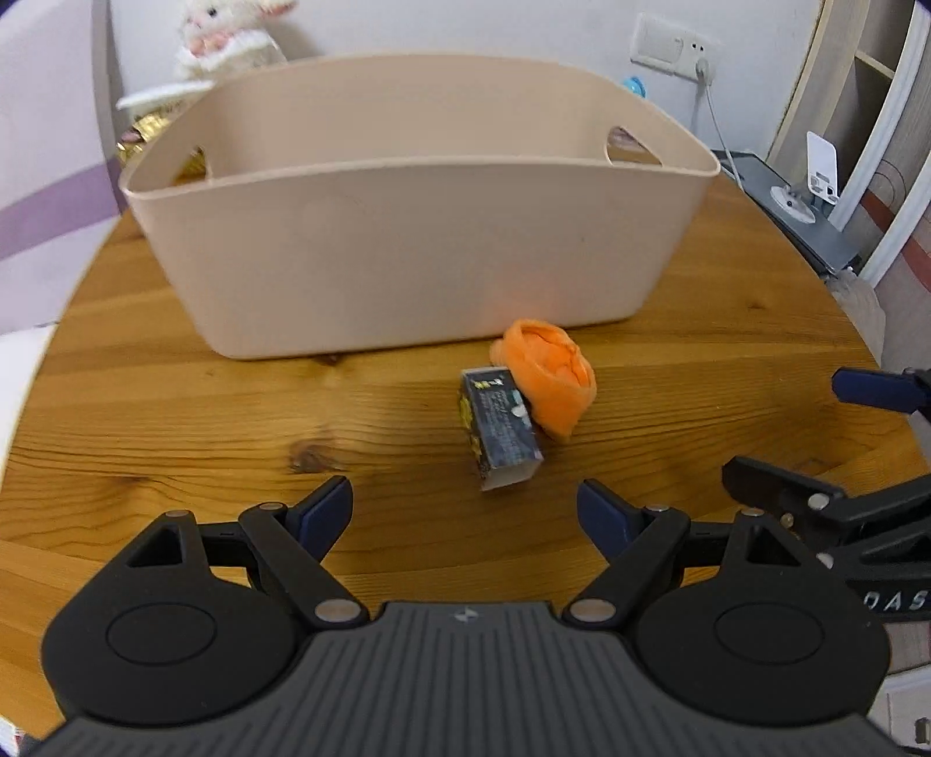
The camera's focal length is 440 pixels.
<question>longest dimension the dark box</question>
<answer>55 mm</answer>
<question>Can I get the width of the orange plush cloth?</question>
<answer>55 mm</answer>
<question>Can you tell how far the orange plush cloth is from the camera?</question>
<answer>200 mm</answer>
